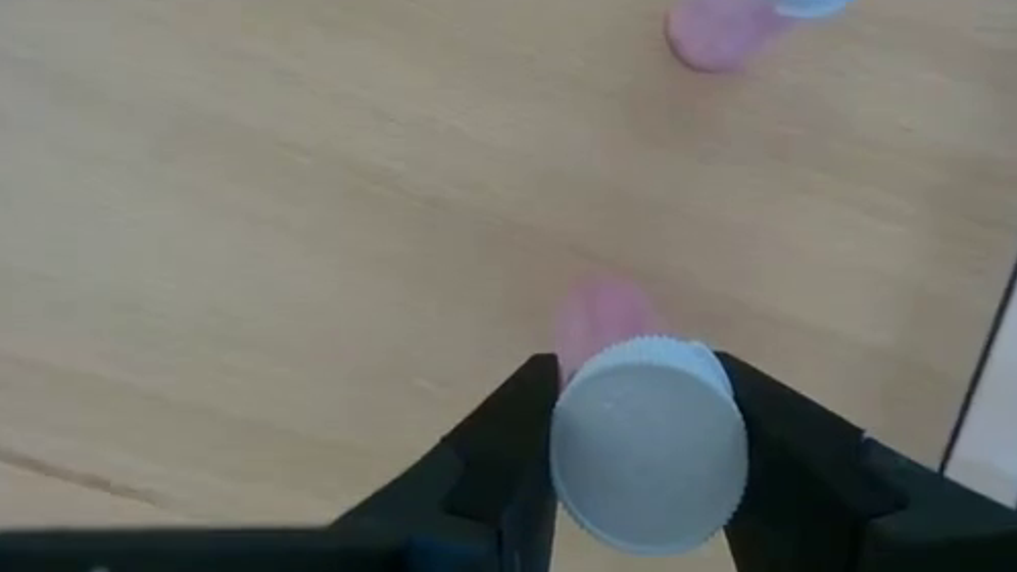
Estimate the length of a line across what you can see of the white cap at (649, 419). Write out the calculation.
Physical size ≈ 2.8 cm
Opposite edges: (649, 338), (649, 554)
Size in pixels = 554 - 338 = 216 px
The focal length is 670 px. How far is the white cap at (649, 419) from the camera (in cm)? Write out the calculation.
Depth = focal length * physical size / size in pixels = 670 * 2.8 / 216 = 8.7 cm
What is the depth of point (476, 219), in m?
0.16
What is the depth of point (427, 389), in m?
0.17
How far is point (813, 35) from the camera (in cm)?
16.4
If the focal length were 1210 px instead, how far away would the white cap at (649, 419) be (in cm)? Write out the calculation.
Depth = focal length * physical size / size in pixels = 1210 * 2.8 / 216 = 15.7 cm
